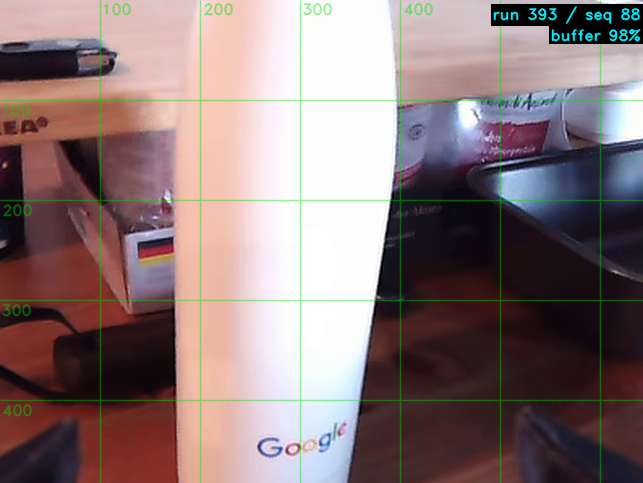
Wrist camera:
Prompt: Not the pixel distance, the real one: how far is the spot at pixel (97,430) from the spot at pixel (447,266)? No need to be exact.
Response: It's about 25 centimetres.

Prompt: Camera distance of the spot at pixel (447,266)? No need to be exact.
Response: Its depth is about 48 centimetres.

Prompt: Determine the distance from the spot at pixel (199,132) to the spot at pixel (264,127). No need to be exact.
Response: Approximately 2 centimetres.

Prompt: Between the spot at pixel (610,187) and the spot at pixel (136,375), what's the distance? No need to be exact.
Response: Looks like 34 centimetres.

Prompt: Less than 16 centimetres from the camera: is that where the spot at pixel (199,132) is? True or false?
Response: false

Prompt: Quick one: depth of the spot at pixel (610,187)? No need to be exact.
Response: Around 50 centimetres.

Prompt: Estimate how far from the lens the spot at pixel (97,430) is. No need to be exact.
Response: It's roughly 32 centimetres from the lens.

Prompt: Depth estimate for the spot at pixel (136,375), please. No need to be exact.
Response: Estimated at 34 centimetres.

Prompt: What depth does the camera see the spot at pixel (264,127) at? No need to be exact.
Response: The depth is 20 centimetres.

